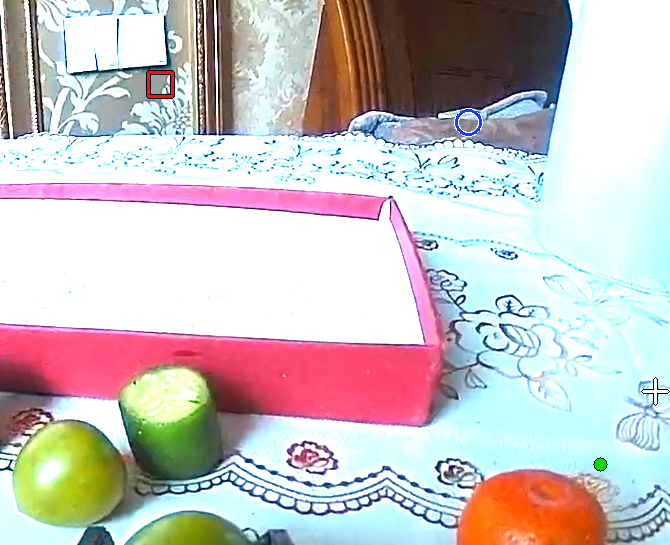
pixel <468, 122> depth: 1357 millimetres
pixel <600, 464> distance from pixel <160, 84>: 1037 millimetres
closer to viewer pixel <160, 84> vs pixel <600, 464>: Pixel <600, 464>
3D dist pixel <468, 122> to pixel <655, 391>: 1126 millimetres
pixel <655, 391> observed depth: 296 millimetres
